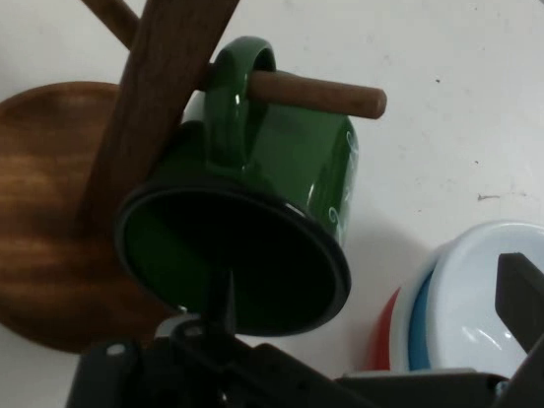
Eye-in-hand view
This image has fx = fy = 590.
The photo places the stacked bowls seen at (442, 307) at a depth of 10.4 in.
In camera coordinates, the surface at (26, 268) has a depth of 10.8 in.
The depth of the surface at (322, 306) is 9.0 in.
